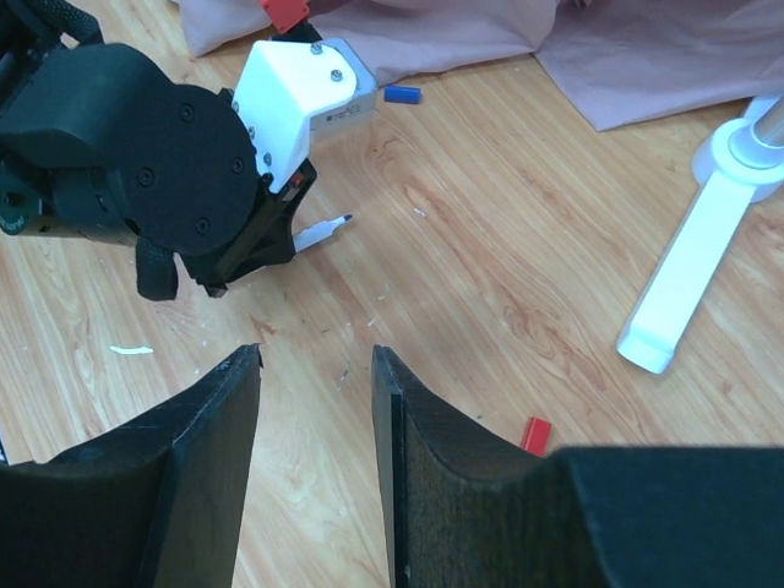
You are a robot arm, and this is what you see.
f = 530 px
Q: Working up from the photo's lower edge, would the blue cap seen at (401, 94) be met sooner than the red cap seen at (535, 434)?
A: no
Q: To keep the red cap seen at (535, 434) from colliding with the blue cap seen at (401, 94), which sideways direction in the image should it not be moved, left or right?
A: left
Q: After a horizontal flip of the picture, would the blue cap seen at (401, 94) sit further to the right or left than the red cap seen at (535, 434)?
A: right
